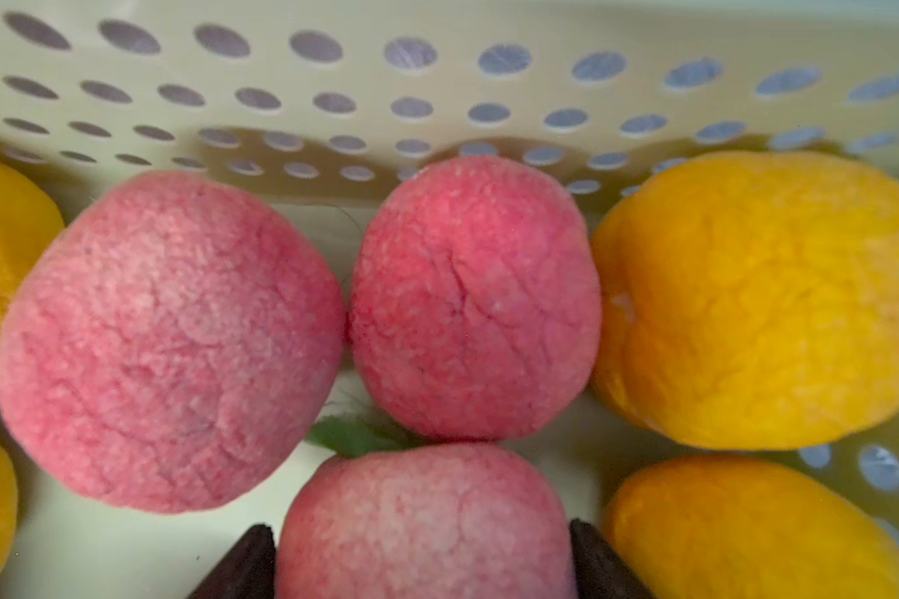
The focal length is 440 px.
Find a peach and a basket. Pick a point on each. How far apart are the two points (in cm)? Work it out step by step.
Peach: pixel (427, 597), depth ≈ 6.7 cm
Basket: pixel (296, 68), depth ≈ 7.8 cm
Gap in the image plane ≈ 8.4 cm
Depth gap = 7.8 − 6.7 = 1.1 cm
Total distance = √(gap in the image plane² + depth gap²) = √(8.4² + 1.1²) = 8.5 cm
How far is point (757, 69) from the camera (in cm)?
7.0
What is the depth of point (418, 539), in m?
0.071
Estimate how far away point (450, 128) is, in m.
0.092
